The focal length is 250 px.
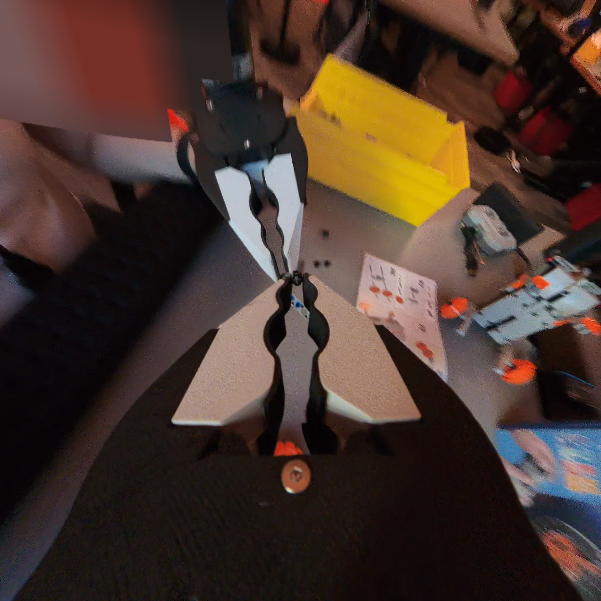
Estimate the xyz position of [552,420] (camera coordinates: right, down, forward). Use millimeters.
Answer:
(344, 163, 344)

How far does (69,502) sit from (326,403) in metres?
0.25

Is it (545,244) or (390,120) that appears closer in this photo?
(390,120)

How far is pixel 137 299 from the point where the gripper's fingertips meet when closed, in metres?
0.18

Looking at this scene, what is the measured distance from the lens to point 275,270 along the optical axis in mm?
205

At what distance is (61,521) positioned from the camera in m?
0.18

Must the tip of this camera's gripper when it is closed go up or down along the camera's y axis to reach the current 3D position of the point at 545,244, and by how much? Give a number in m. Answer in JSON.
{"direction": "up", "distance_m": 0.109}

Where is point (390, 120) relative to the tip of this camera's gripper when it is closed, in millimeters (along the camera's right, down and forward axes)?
(179, -341, 342)

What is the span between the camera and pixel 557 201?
2.40 meters

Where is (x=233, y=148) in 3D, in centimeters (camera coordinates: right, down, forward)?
(-5.3, -12.0, 20.0)

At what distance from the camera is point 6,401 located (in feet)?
0.61

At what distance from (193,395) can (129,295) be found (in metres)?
0.23

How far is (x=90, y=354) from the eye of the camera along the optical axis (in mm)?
215

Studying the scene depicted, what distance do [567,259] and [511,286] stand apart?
0.967 ft

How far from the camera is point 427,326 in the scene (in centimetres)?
35.2

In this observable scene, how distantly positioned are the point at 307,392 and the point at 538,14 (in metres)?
6.01

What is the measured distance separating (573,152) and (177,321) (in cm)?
380.5

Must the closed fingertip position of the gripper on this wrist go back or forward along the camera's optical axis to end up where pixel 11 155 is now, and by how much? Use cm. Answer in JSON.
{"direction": "forward", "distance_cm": 8.5}

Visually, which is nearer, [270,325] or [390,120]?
[270,325]

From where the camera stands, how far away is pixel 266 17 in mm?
2621

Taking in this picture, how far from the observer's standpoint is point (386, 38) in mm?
3350

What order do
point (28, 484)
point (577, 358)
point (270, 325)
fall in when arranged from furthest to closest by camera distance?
point (577, 358), point (28, 484), point (270, 325)

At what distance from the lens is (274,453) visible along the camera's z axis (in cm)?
23.0

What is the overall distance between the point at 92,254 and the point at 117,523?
29.1cm

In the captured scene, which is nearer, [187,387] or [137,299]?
[187,387]

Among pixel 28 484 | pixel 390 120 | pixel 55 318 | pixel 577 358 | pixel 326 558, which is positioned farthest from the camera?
pixel 390 120

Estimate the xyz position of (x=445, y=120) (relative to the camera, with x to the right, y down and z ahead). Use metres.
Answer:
(0.274, -0.340, 0.477)
